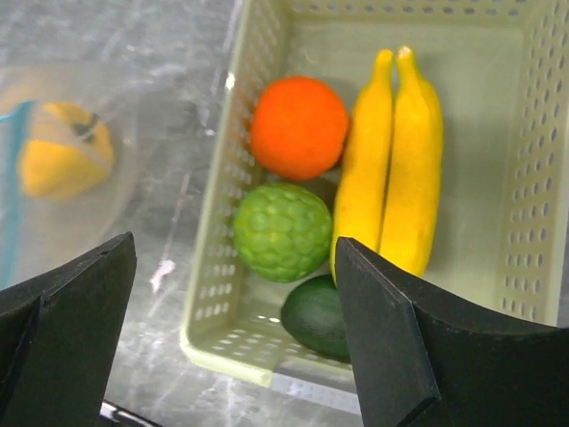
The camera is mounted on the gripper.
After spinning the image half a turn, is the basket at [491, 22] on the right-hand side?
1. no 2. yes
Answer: 1
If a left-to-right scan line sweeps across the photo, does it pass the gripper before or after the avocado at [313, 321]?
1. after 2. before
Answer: 2
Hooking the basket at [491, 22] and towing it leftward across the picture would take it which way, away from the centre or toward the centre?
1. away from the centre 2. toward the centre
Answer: 2
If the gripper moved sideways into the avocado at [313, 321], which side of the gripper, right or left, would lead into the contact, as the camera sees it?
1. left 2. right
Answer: 2
